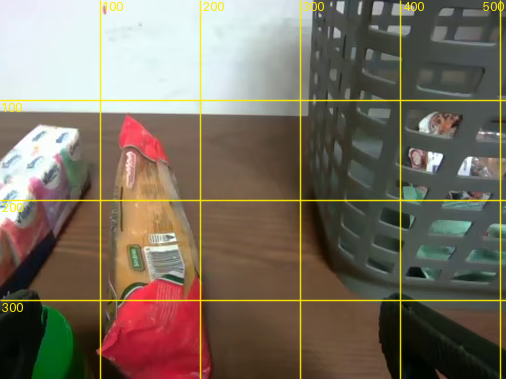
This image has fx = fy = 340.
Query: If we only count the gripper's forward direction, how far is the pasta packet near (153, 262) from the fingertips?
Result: About 5.2 inches.
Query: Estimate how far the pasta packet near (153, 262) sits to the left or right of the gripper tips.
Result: Left by 1.7 inches.
